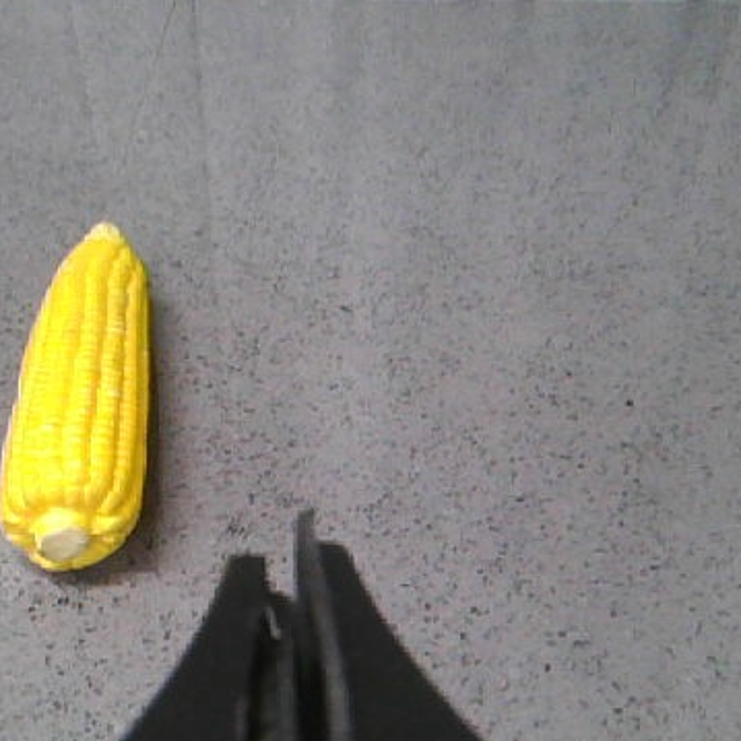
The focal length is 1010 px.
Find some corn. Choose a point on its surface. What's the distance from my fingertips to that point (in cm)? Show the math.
Where the fingertips would meet: at (296, 630), depth ≈ 11.7 cm
Corn: at (77, 438), depth ≈ 33.1 cm
Ahead = object depth - fingertip depth = 33.1 - 11.7 = 21.4 cm
Right of the fingertips ≈ -6.6 cm
Down from the fingertips ≈ -0.4 cm
Straight-line distance = sqrt(ahead^2 + right^2 + down^2) = sqrt(21.4^2 + (-6.6)^2 + (-0.4)^2) = 22.4 cm
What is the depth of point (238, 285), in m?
0.47
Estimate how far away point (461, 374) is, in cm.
42.5
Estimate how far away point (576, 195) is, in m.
0.53
